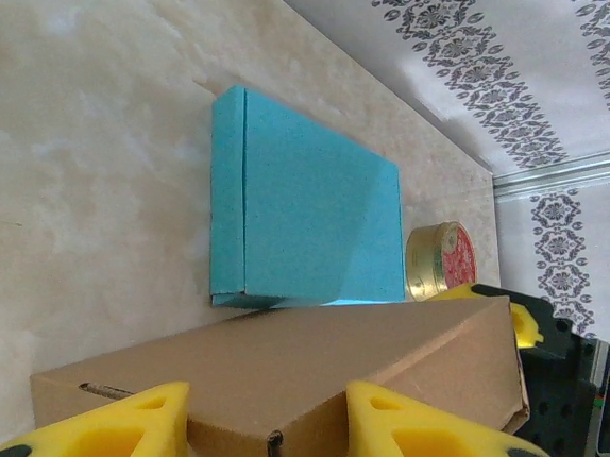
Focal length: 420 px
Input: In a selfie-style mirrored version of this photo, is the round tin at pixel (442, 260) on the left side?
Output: yes
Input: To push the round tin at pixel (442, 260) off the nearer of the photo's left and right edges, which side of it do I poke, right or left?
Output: left
